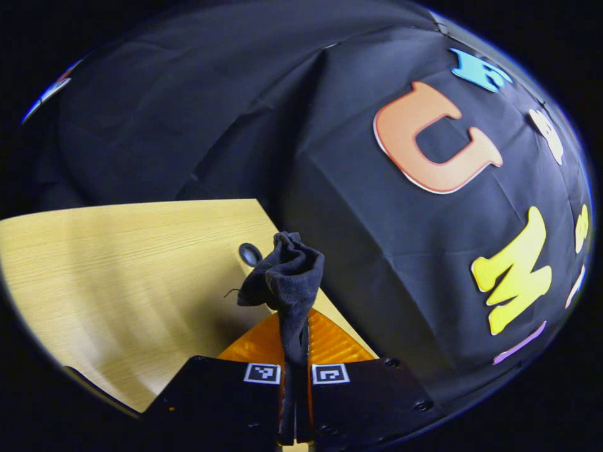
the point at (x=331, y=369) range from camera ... 6 cm.
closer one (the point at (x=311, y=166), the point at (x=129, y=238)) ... The point at (x=129, y=238).
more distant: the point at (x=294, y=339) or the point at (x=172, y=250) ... The point at (x=172, y=250).
